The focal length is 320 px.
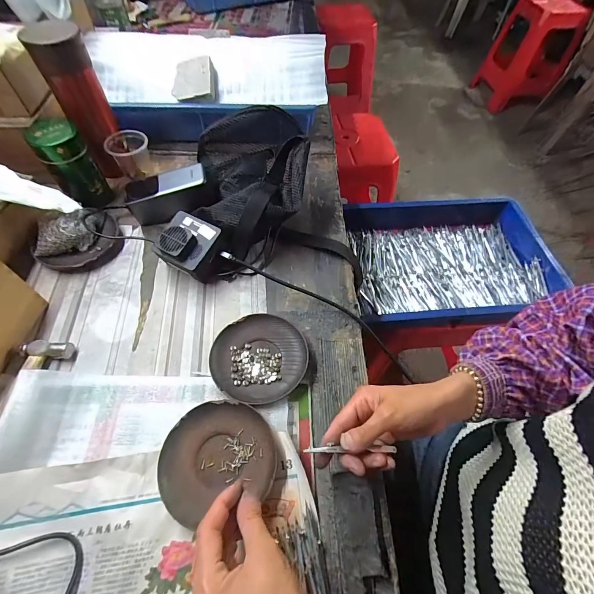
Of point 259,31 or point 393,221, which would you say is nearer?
point 393,221

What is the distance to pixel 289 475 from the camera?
0.334 m

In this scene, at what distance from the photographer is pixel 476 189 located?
1.704 m

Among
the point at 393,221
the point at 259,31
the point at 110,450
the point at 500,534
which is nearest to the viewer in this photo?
the point at 500,534

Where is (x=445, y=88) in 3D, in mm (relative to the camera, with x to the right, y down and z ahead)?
(972, -1368, 2077)

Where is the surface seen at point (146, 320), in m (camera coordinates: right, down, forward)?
(-0.204, 0.031, 0.429)

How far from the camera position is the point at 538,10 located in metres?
1.544

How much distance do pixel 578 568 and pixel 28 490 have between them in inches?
17.89

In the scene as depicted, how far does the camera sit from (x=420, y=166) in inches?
65.42

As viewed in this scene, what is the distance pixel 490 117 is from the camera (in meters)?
1.755

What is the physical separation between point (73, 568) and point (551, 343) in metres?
0.519

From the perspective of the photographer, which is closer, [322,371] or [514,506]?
[514,506]

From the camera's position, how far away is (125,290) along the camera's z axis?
1.488 feet

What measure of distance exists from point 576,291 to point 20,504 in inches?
23.66

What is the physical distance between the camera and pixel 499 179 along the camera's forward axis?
173.3 cm

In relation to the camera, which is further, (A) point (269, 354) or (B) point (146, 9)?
(B) point (146, 9)

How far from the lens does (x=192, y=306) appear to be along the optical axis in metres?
0.443

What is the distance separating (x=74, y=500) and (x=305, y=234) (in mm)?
430

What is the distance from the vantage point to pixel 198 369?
39.5 centimetres

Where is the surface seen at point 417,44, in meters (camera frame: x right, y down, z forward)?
(0.852, -1.785, 2.247)

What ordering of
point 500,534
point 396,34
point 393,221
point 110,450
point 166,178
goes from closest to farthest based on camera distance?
1. point 500,534
2. point 110,450
3. point 166,178
4. point 393,221
5. point 396,34

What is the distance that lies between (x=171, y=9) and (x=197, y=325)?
1.036 meters

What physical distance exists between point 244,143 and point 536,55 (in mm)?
2087
